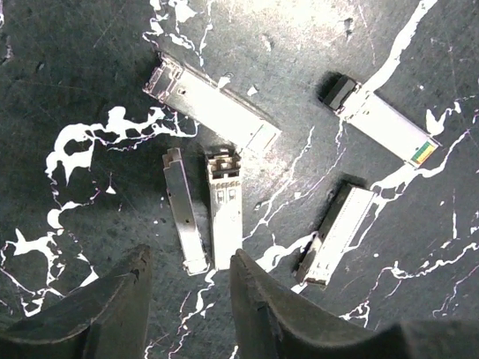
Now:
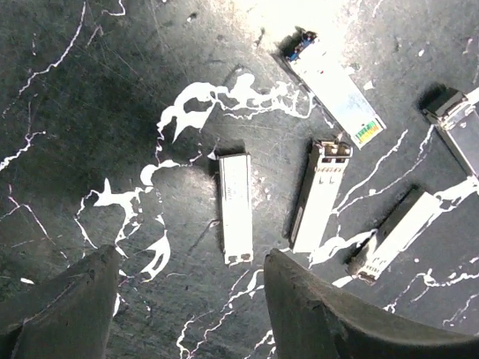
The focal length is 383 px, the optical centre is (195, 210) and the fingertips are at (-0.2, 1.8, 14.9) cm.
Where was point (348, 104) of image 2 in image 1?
[226, 117]
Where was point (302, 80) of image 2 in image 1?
[163, 103]
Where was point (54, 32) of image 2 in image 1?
out of view
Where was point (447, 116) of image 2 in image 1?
[343, 108]
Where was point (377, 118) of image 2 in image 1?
[265, 124]
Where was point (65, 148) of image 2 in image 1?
out of view
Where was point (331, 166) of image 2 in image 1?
[225, 181]
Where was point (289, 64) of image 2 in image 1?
[146, 90]
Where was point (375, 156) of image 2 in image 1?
[285, 159]
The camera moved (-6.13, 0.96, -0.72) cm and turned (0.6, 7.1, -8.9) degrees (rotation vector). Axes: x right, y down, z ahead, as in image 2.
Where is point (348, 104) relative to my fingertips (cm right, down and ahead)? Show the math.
In image 1: (226, 117)
Lens distortion: small
Corrected for the turn = (226, 117) rotated by (-0.6, -7.1, 8.9) degrees = (192, 124)
Disparity in x = 192 - 348 = -156 px
Pixels from centre = 192 - 195 = -3 px
Depth = (focal length × move right - pixels from centre × move ahead) / disparity = (383 × (-6.13) - (-3) × (-0.72)) / (-156) = (-2347.79 - 2.16) / (-156) = -2349.95 / (-156) = 15.1 cm
Right of the camera = (x - centre x) × depth / focal length = (348 - 195) × 15.1 / 383 = 6.0 cm
Down from the camera = (y - centre y) × depth / focal length = (104 - 210) × 15.1 / 383 = -4.2 cm
From the fingertips = (right, down, depth) - fingertips = (6.0, -4.2, 15.1) - (-0.2, 1.8, 14.9) = (6.2, -6.0, 0.2) cm
Would closing now pinch that exact spot? no
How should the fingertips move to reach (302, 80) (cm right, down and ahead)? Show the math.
In image 1: (163, 103)
Lens distortion: small
Corrected for the turn = (163, 103) rotated by (-0.6, -7.1, 8.9) degrees = (132, 98)
Disparity in x = 132 - 302 = -170 px
Pixels from centre = 132 - 195 = -63 px
Depth = (focal length × move right - pixels from centre × move ahead) / disparity = (383 × (-6.13) - (-63) × (-0.72)) / (-170) = (-2347.79 - 45.36) / (-170) = -2393.15 / (-170) = 14.1 cm
Right of the camera = (x - centre x) × depth / focal length = (302 - 195) × 14.1 / 383 = 3.9 cm
Down from the camera = (y - centre y) × depth / focal length = (80 - 210) × 14.1 / 383 = -4.8 cm
From the fingertips = (right, down, depth) - fingertips = (3.9, -4.8, 14.1) - (-0.2, 1.8, 14.9) = (4.1, -6.6, -0.8) cm
Would closing now pinch that exact spot? no
